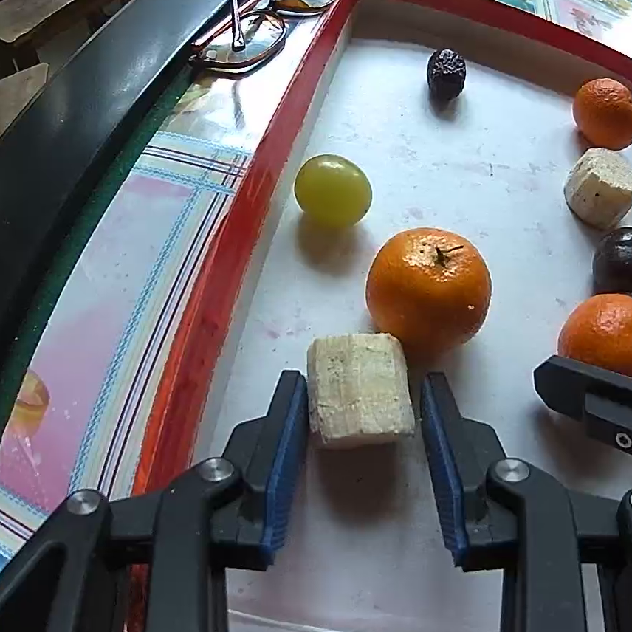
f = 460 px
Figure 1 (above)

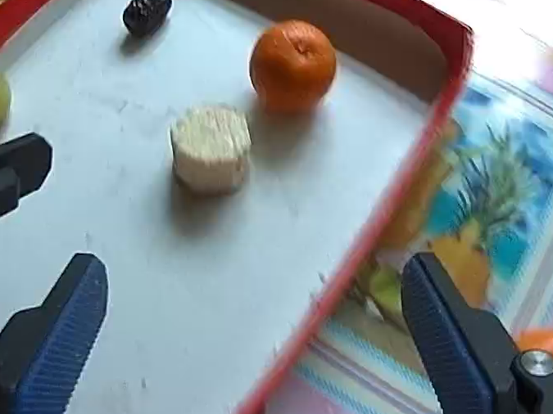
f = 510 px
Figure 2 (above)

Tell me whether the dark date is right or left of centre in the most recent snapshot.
left
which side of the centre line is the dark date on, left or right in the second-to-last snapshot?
right
